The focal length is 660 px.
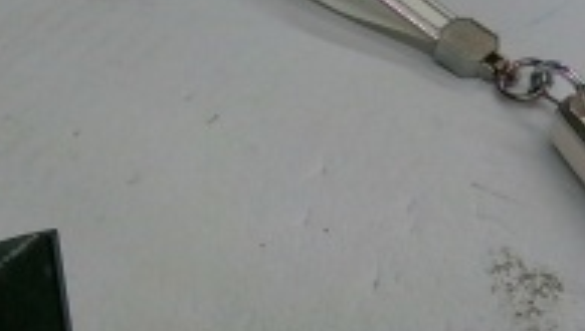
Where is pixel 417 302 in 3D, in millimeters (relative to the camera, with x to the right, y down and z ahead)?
(31, 34, 158)

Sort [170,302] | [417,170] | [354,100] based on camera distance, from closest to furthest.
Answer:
[170,302]
[417,170]
[354,100]

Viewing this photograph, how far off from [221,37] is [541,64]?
4.36 inches

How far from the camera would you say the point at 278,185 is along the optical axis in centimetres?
18.9

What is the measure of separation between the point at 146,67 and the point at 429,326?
5.40 inches

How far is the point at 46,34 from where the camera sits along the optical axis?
25.5 centimetres

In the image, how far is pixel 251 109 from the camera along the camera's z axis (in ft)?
0.701

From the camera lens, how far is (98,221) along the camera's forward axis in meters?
0.186

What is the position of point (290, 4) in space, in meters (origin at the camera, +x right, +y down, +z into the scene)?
(0.000, -0.060, 0.254)

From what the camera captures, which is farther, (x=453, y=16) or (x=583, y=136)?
(x=453, y=16)

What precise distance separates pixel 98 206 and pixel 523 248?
118 mm

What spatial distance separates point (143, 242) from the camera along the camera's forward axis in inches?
7.06

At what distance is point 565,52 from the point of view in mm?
219

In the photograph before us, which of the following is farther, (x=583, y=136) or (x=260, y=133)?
(x=260, y=133)

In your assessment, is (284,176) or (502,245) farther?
(284,176)

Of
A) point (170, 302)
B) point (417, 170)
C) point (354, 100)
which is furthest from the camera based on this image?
point (354, 100)

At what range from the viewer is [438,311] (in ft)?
0.510

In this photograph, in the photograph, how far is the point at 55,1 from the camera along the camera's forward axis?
271 millimetres

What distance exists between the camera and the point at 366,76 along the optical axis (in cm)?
22.0

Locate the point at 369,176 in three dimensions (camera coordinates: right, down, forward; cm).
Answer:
(2.2, 0.3, 18.9)

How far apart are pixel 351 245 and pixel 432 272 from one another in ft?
0.074

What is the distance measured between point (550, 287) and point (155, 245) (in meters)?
0.103

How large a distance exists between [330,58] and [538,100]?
0.070 meters
